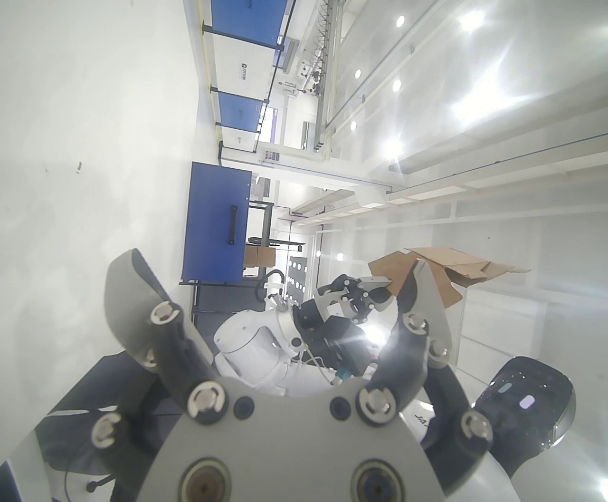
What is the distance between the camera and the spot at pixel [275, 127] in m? 6.46
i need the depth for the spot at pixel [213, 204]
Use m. 0.76
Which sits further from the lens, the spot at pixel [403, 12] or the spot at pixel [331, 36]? spot at pixel [331, 36]
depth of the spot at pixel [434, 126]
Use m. 4.50
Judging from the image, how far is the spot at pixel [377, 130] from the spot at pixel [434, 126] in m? 1.53
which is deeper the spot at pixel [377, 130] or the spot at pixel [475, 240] spot at pixel [377, 130]
